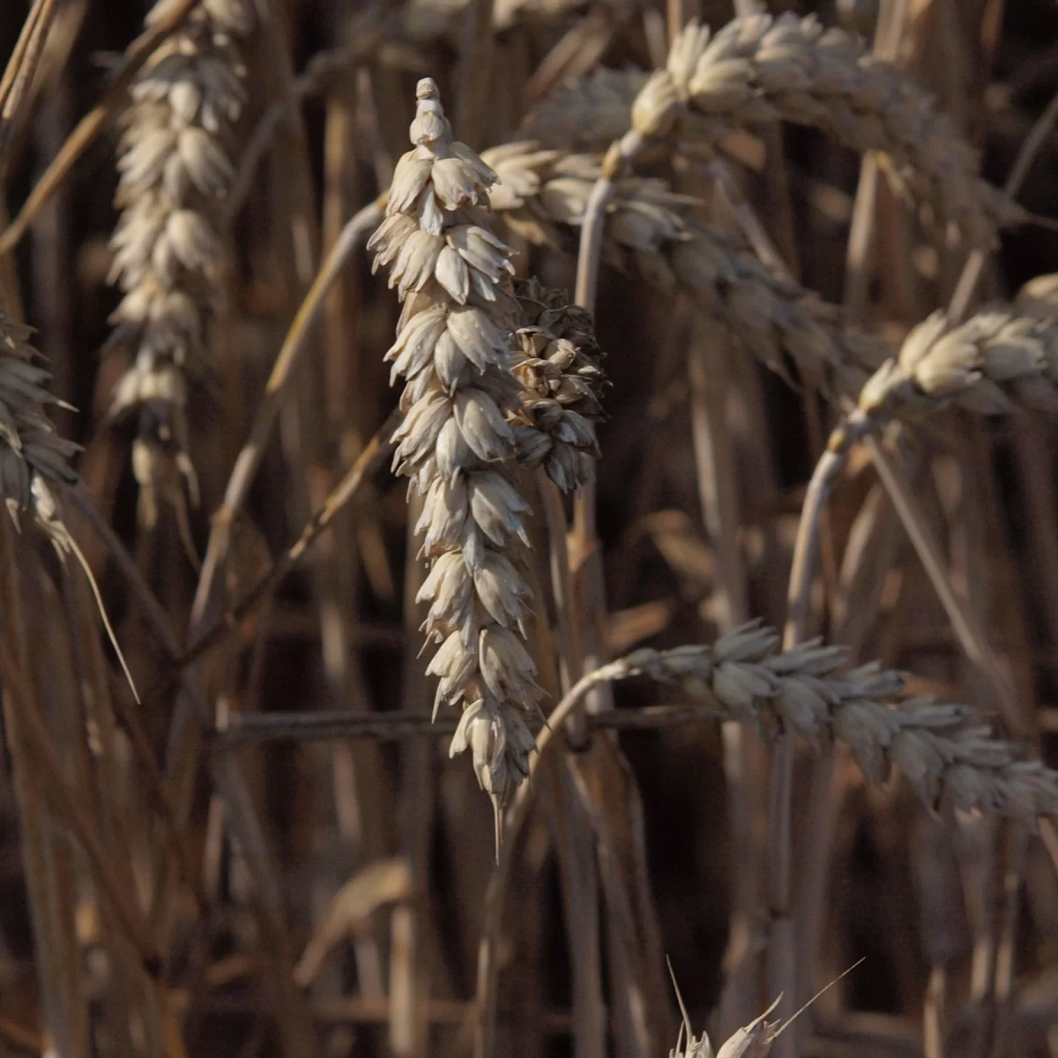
the wheat husk at (464, 443) distance from lens: 0.227 m
point (946, 189) range from camera: 0.326 m
estimated depth of point (557, 201): 0.298 m
depth to point (153, 190): 0.324 m
point (946, 189) to the wheat husk at (464, 443) straight line: 0.137 m
